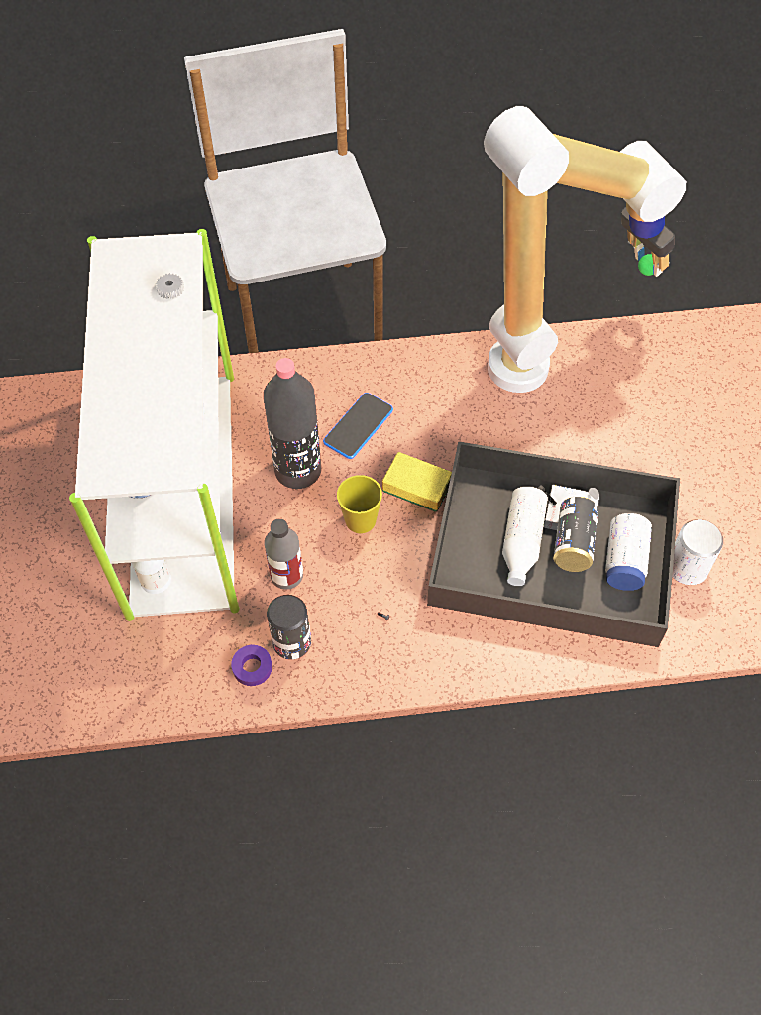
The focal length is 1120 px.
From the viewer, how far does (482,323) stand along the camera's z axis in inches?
137.82

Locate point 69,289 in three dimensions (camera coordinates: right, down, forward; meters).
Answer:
(-0.993, -0.695, 3.581)

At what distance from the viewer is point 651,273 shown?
2147 millimetres

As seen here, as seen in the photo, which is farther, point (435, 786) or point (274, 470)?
point (435, 786)

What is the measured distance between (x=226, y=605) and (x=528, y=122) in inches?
36.63

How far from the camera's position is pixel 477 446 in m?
2.029

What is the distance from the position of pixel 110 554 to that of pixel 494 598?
0.632m

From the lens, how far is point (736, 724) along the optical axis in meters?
2.823

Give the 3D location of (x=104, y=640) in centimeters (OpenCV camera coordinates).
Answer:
(-47.2, 22.8, 191.7)

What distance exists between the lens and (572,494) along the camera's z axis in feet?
6.656

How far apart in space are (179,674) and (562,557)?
2.216 feet

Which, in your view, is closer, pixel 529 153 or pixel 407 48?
pixel 529 153

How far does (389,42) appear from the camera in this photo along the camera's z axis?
4209 millimetres

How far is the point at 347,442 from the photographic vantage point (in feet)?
6.942

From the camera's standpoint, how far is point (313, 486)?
6.811 feet

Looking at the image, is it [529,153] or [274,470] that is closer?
[529,153]

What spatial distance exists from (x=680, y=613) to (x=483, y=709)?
39.37 inches
